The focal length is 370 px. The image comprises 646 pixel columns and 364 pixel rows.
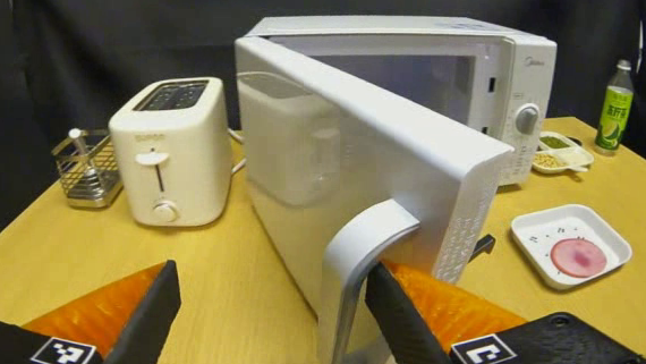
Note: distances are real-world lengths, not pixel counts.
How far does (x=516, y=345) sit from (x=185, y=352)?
29.5 centimetres

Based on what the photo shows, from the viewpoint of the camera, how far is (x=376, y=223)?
0.15m

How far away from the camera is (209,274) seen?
380 mm

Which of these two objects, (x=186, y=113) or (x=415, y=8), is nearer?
(x=186, y=113)

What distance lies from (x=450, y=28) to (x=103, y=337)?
1.641ft

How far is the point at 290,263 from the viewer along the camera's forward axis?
35.5cm

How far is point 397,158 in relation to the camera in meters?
0.15

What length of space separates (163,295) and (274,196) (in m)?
0.23

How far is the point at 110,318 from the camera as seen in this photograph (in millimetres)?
98

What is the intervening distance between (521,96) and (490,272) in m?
0.26

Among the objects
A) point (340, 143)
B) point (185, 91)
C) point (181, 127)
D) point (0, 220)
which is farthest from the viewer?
point (0, 220)

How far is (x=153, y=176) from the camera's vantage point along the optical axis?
39.4 centimetres

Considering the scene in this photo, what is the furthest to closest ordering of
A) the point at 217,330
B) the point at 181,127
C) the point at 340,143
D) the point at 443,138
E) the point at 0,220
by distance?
1. the point at 0,220
2. the point at 181,127
3. the point at 217,330
4. the point at 340,143
5. the point at 443,138

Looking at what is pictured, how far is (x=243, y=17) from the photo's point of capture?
698 mm

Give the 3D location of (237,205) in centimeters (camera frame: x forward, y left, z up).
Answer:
(50.3, 12.0, -4.1)

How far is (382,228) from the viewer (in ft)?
0.48

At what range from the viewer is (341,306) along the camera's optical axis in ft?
0.52

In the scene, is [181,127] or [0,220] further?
[0,220]

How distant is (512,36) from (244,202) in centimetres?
45.3

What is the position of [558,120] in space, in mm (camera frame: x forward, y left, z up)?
(777, -607, 142)

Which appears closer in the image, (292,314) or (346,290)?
(346,290)

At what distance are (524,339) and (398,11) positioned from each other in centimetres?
83.1

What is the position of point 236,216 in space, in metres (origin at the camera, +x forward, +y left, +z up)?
(0.480, 0.116, -0.055)
